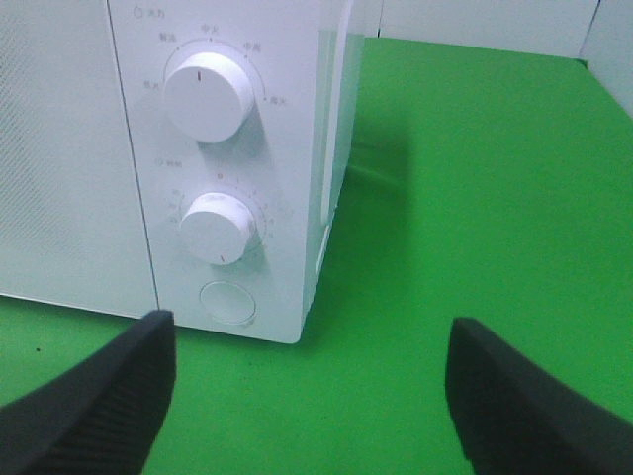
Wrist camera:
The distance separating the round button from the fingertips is 188 mm.
